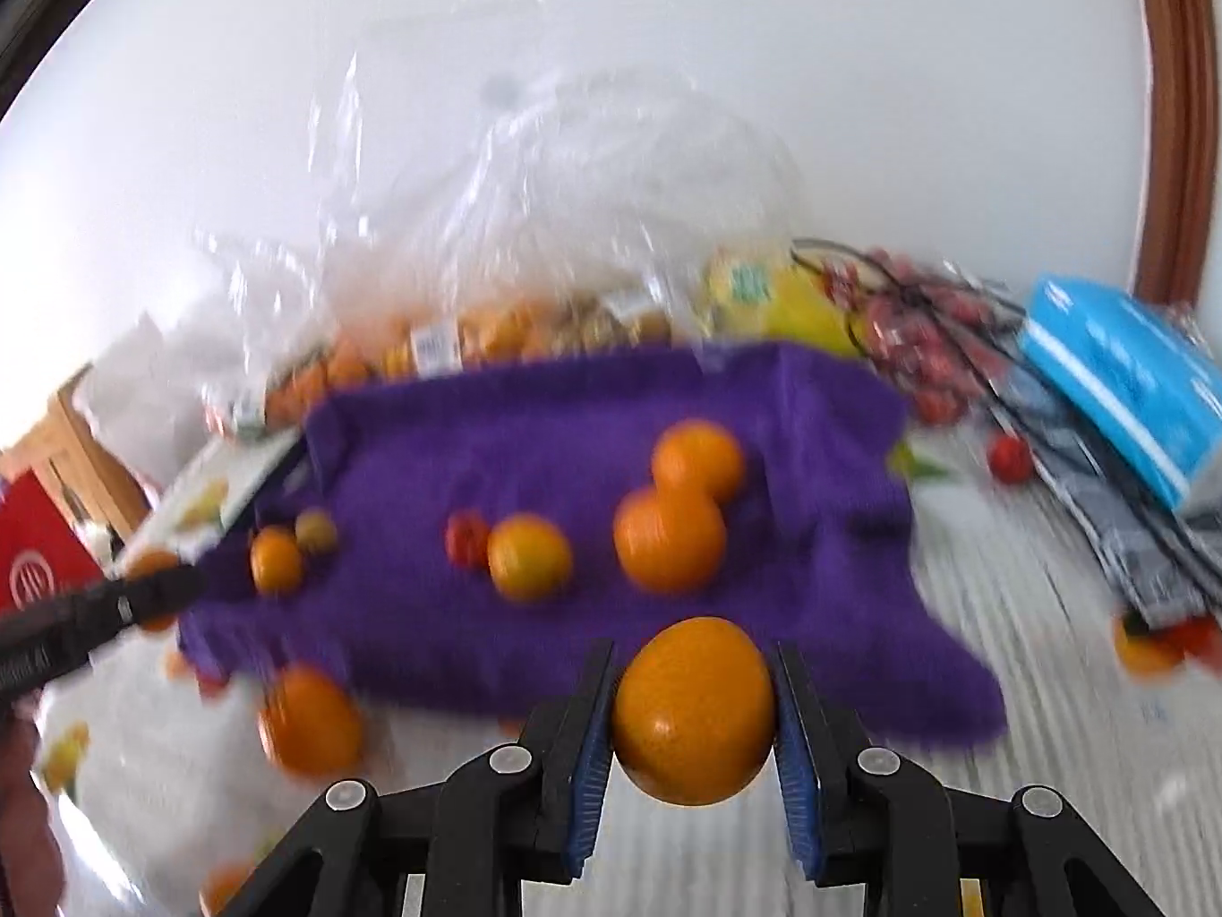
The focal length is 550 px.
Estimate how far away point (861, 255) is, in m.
0.399
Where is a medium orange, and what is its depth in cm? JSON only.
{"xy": [691, 717], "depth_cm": 9.0}
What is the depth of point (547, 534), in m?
0.213
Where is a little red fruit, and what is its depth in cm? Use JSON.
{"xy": [1009, 454], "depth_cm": 24.7}
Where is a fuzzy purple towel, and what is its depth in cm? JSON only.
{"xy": [557, 442], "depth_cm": 30.9}
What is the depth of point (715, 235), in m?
0.295
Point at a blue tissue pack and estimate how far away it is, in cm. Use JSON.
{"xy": [1069, 333], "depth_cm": 25.3}
